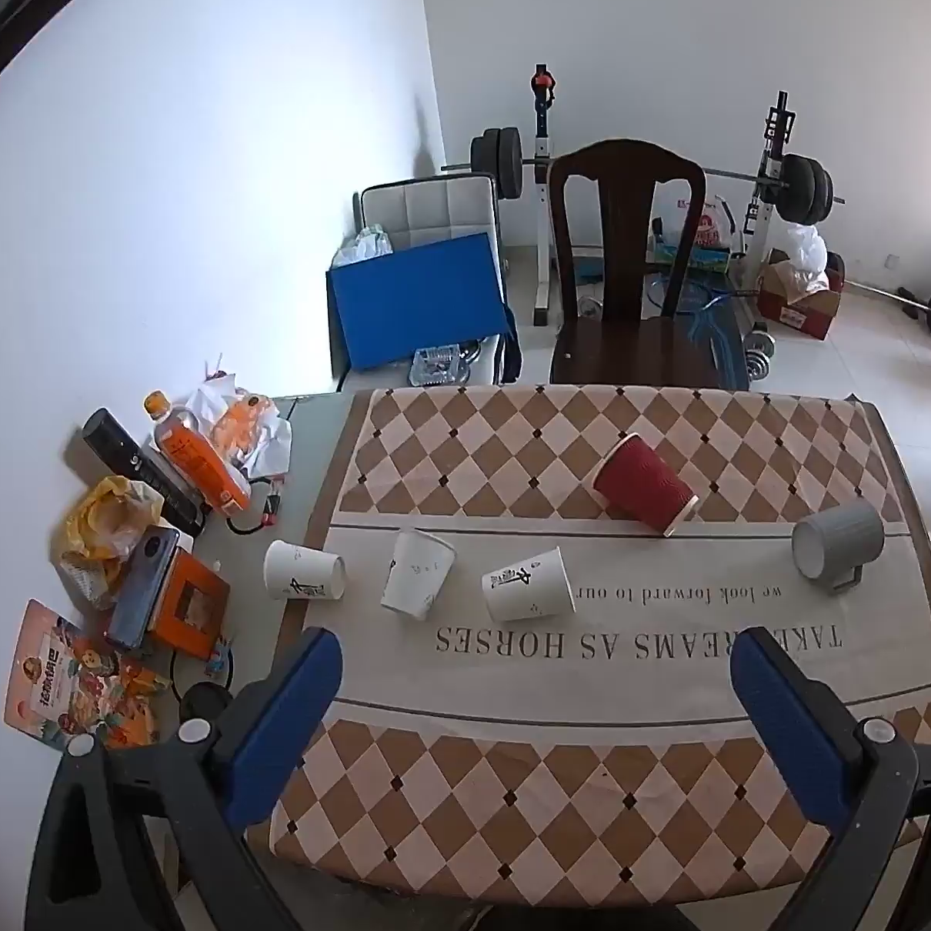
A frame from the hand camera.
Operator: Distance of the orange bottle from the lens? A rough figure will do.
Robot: 19 inches
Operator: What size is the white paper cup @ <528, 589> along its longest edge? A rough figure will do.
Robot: 4 inches
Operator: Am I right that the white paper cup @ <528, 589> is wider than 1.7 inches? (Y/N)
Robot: Y
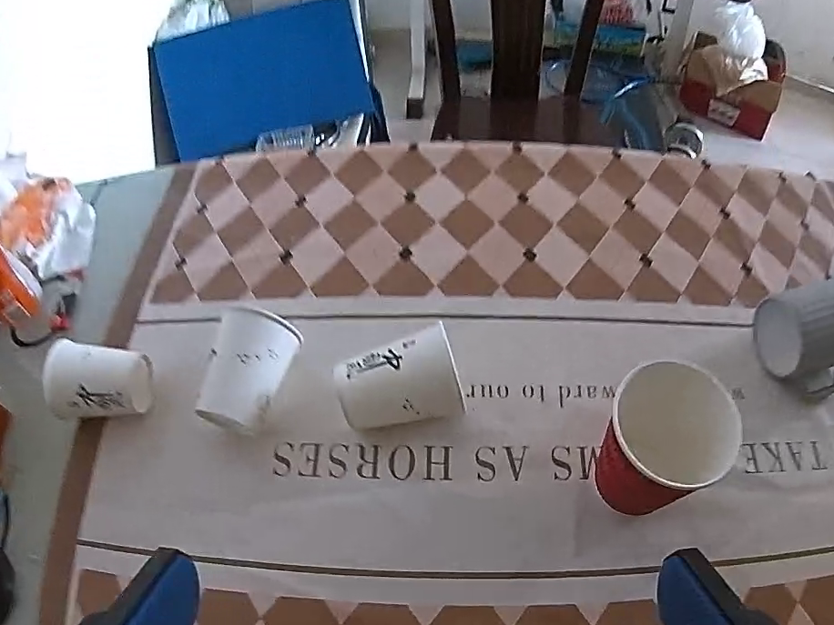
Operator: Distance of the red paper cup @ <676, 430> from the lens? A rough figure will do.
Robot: 14 inches
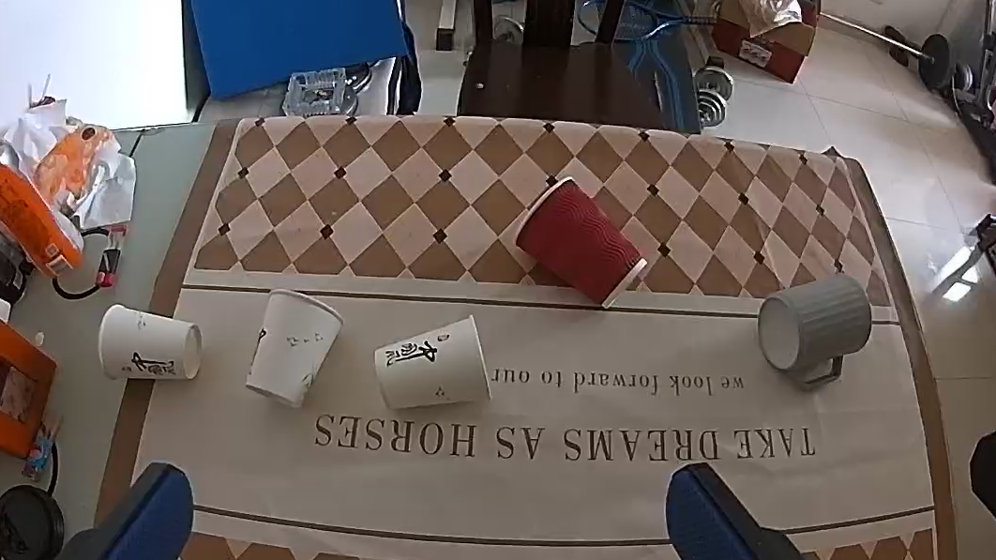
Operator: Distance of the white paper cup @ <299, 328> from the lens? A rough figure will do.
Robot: 19 inches
